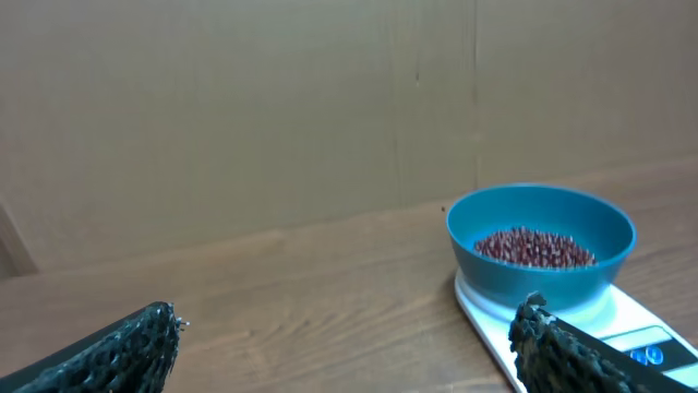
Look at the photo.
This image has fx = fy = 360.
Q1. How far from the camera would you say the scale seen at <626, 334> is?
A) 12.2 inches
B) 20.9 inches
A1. A) 12.2 inches

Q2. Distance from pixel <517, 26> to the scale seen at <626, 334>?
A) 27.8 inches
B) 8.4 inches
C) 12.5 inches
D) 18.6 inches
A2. D) 18.6 inches

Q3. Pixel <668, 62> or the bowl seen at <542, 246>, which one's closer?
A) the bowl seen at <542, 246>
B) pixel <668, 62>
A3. A) the bowl seen at <542, 246>

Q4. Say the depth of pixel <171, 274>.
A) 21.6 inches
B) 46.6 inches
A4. A) 21.6 inches

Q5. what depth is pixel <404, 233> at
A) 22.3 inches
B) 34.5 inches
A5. A) 22.3 inches

